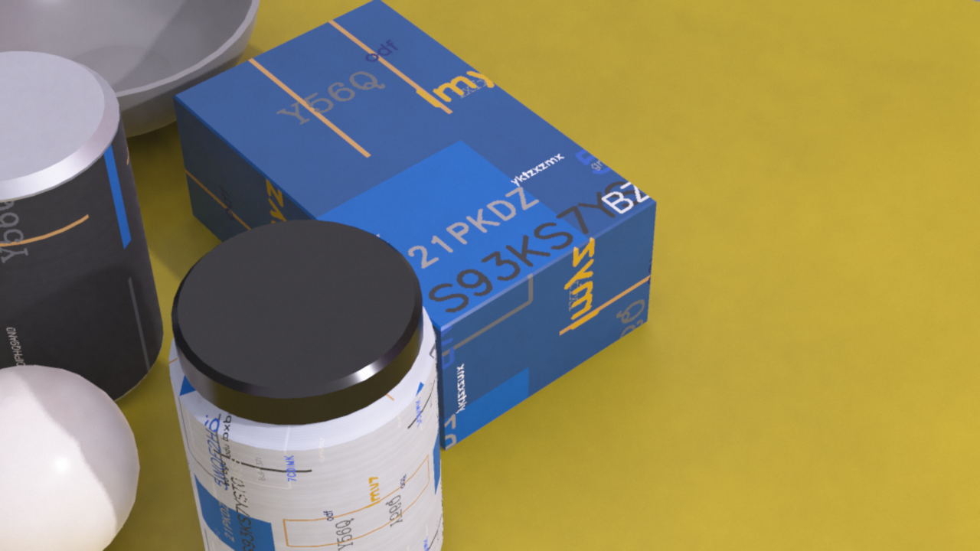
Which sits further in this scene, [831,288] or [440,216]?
[831,288]

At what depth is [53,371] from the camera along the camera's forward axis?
54.4 cm

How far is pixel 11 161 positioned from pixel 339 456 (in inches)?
5.78

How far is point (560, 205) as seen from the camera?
1.956 feet

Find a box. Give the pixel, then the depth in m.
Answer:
[437, 190], 0.602 m

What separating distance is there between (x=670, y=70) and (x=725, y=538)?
0.247 metres

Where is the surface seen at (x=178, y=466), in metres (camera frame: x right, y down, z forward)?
(-0.106, 0.065, 0.593)

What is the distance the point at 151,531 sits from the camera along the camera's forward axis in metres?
0.574

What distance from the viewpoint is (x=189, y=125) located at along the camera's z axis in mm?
642

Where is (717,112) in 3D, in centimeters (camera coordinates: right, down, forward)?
(9.4, -6.7, 72.6)

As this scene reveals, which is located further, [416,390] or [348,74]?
[348,74]

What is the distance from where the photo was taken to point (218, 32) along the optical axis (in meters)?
0.743

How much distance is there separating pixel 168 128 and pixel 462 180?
0.171 meters

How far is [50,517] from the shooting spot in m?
0.521

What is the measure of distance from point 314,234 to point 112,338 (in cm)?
11.6

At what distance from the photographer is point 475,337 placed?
0.570 meters

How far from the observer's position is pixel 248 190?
627 millimetres
